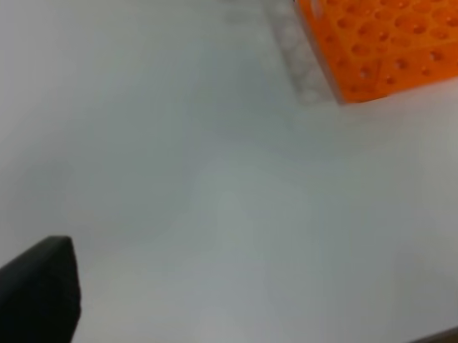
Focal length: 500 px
Estimate depth: the rack seen at (404, 18).
Answer:
about 42.4 cm
How far laterally do the gripper fingers have to travel to be aligned with the rack seen at (404, 18)?
Answer:
11.9 cm right
How much do I need to move up or down, in my own frame, to center the gripper on the rack seen at (404, 18)?
Answer:
0.8 cm up
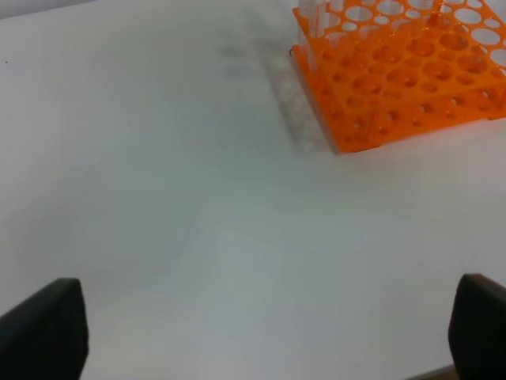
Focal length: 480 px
Estimate depth: the rack seen at (403, 71).
Answer:
about 42.4 cm
How far laterally do the gripper fingers have to travel to be aligned with the rack seen at (403, 71)?
Answer:
12.6 cm right
How much do I need to move up or down, in my own frame, to center the gripper on the rack seen at (403, 71)?
Answer:
0.8 cm up
